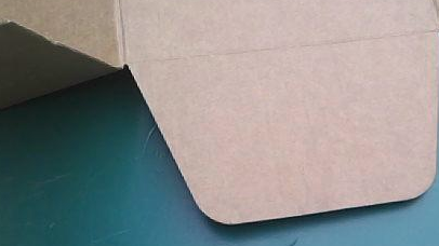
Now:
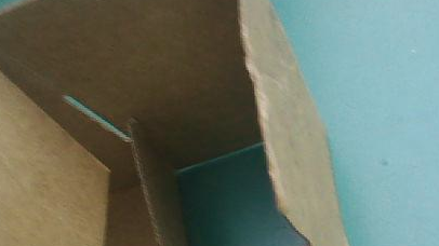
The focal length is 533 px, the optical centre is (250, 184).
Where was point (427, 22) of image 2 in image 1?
out of view
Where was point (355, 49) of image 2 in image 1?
out of view
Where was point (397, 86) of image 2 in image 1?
out of view
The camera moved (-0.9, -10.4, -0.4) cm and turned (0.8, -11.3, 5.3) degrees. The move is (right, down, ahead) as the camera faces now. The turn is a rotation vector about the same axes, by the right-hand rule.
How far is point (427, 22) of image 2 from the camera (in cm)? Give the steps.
Match in image 1: out of view, so can't triangulate
Depth ≈ 34.2 cm
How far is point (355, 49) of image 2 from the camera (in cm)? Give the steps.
Match in image 1: out of view, so can't triangulate
Depth ≈ 35.0 cm
